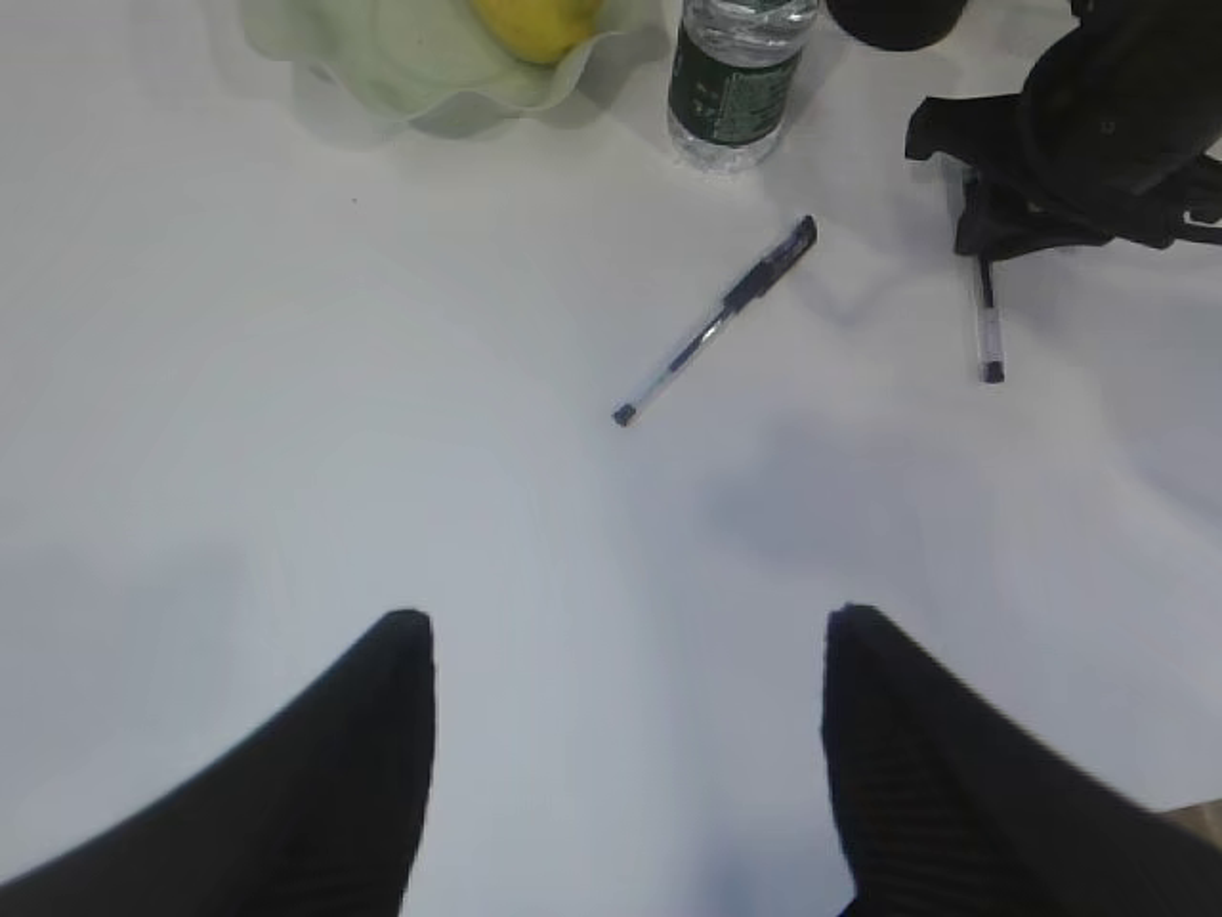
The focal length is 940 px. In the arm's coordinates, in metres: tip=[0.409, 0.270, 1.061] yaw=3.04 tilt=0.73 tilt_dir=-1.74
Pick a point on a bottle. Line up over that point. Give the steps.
Bottle: at (739, 46)
Spot straight below the gripper: (575, 746)
Error right in the picture ≈ 0.062 m
Error up in the picture ≈ 0.290 m
Picture right, in the arm's axes = (cos(yaw), sin(yaw)) = (cos(3.04), sin(3.04)) = (-0.995, 0.101)
Picture up, in the arm's axes = (-sin(yaw), cos(yaw)) = (-0.101, -0.995)
Move = error right * picture right + error up * picture up = 0.062 * (-0.995, 0.101) + 0.290 * (-0.101, -0.995) = (-0.091, -0.282) m
New position = tip + move = (0.409, 0.270) + (-0.091, -0.282) = (0.318, -0.012) m
Distance to move = sqrt((-0.091)^2 + (-0.282)^2) = 0.296 m
Already lined up (within 0.02 m)? 0.296 >= 0.02, so no
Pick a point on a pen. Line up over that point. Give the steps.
Pen: at (774, 266)
Spot straight below the gripper: (575, 746)
Error right in the picture ≈ 0.093 m
Error up in the picture ≈ 0.230 m
Picture right, in the arm's axes = (cos(yaw), sin(yaw)) = (cos(3.04), sin(3.04)) = (-0.995, 0.101)
Picture up, in the arm's axes = (-sin(yaw), cos(yaw)) = (-0.101, -0.995)
Move = error right * picture right + error up * picture up = 0.093 * (-0.995, 0.101) + 0.230 * (-0.101, -0.995) = (-0.116, -0.219) m
New position = tip + move = (0.409, 0.270) + (-0.116, -0.219) = (0.293, 0.051) m
Distance to move = sqrt((-0.116)^2 + (-0.219)^2) = 0.248 m
Already lined up (within 0.02 m)? 0.248 >= 0.02, so no
